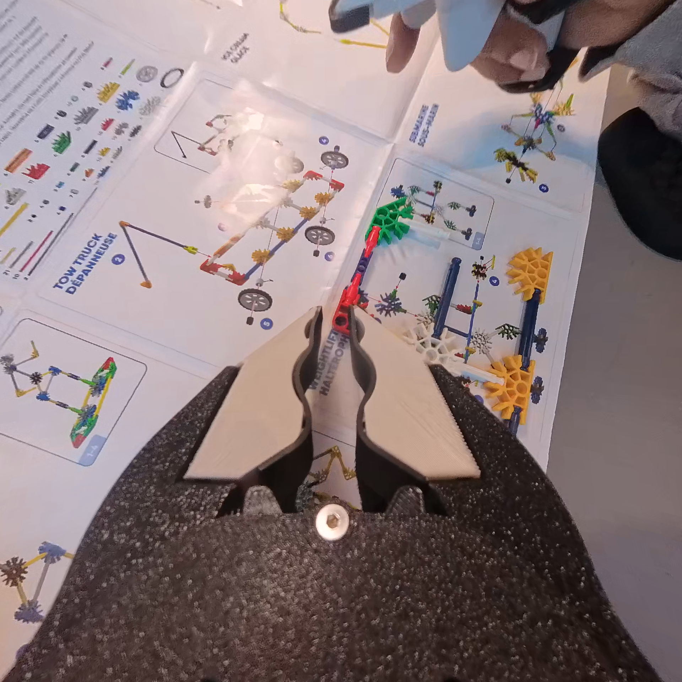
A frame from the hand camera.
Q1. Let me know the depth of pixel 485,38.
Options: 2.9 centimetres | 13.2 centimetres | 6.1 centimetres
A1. 13.2 centimetres

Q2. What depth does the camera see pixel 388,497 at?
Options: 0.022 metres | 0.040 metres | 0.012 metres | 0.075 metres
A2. 0.075 metres

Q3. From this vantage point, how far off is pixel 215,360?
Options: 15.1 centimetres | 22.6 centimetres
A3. 15.1 centimetres

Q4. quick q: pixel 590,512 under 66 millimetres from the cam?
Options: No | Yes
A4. No

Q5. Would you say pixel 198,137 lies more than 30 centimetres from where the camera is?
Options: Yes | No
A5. No

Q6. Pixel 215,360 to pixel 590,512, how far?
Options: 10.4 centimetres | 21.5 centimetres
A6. 21.5 centimetres

